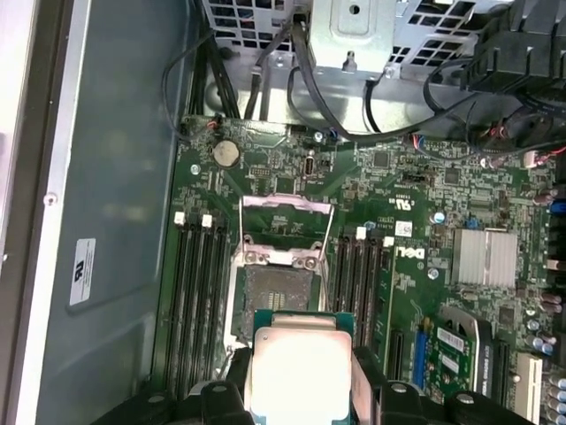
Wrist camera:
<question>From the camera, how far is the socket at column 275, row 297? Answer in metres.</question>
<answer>Estimated at 0.271 metres.</answer>
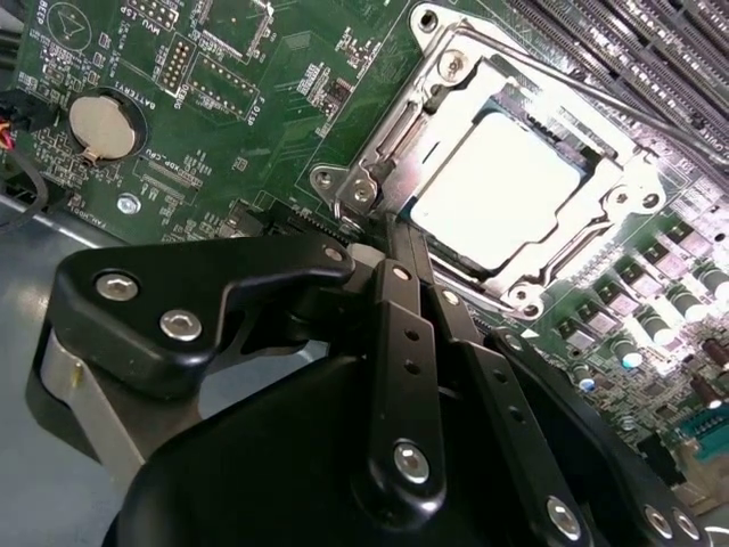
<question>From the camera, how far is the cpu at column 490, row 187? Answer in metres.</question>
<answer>Estimated at 0.141 metres.</answer>
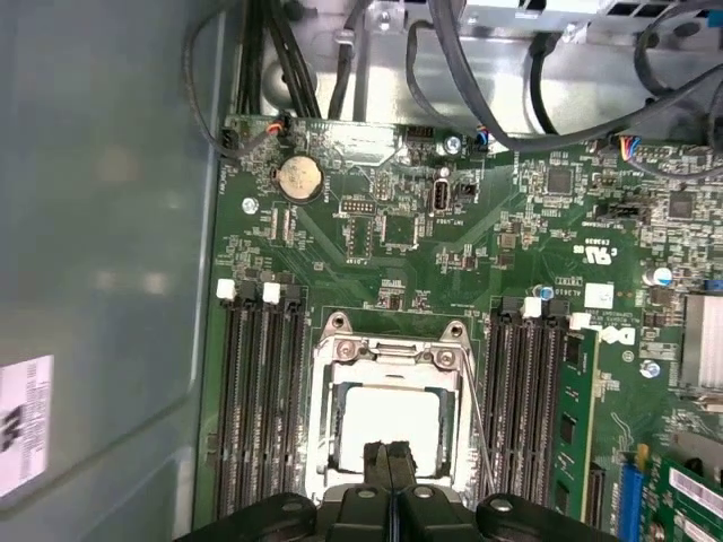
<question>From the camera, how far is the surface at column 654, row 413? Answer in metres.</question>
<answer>Estimated at 0.210 metres.</answer>
